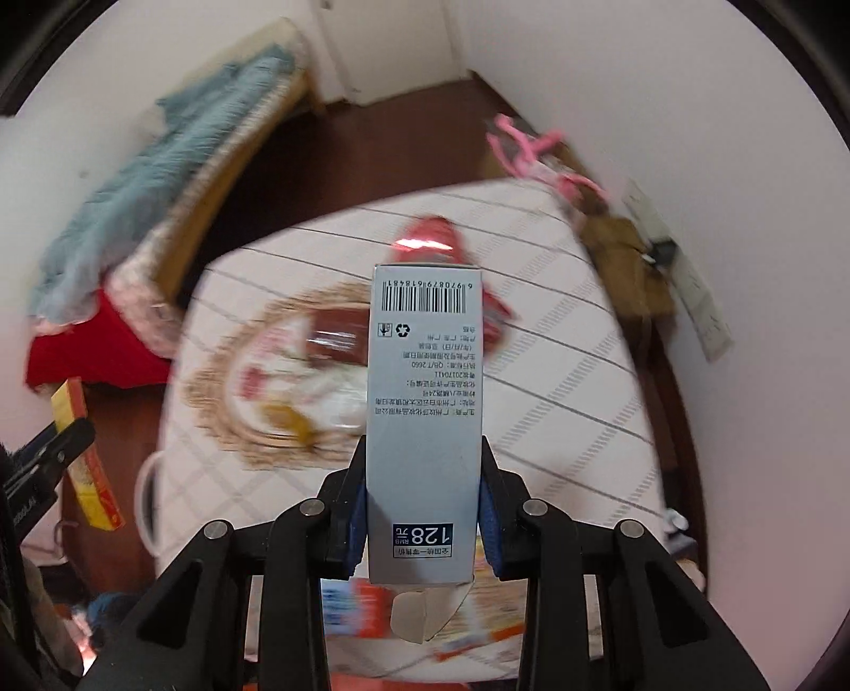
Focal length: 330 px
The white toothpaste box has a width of 34 millimeters.
